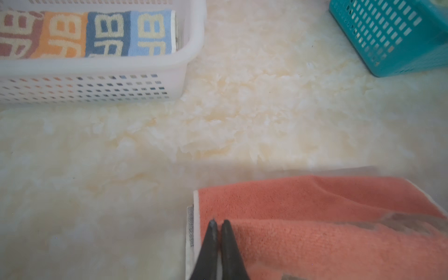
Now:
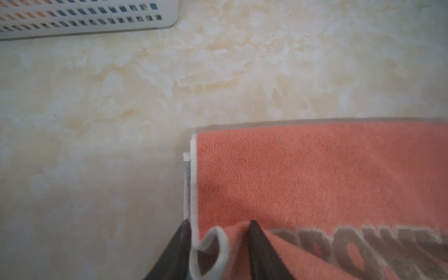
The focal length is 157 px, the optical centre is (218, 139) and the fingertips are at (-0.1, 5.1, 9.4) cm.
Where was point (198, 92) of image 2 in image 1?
[197, 157]
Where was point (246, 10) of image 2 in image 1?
[235, 87]
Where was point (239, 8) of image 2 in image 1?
[230, 85]
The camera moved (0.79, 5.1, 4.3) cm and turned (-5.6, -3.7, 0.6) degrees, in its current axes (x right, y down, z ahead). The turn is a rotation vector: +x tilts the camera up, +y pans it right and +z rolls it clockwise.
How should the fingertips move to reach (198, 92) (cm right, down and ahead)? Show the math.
Match in image 1: (197, 157)
Lens distortion: small, but non-square pixels can throw off triangulation
Depth by eye ≈ 17.3 cm
Right of the camera ≈ -2.2 cm
Down from the camera ≈ -4.9 cm
From the fingertips = (right, down, depth) − fingertips = (-2.2, -4.9, 17.3) − (-0.1, 5.1, 9.4) = (-2.1, -10.0, 7.9) cm
Between the fingers? no
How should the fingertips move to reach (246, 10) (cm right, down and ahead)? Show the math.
Match in image 1: (235, 87)
Lens distortion: small, but non-square pixels can throw off triangulation
Depth by eye ≈ 20.4 cm
Right of the camera ≈ 3.6 cm
Down from the camera ≈ -15.6 cm
From the fingertips = (right, down, depth) − fingertips = (3.6, -15.6, 20.4) − (-0.1, 5.1, 9.4) = (3.7, -20.7, 11.0) cm
Between the fingers? no
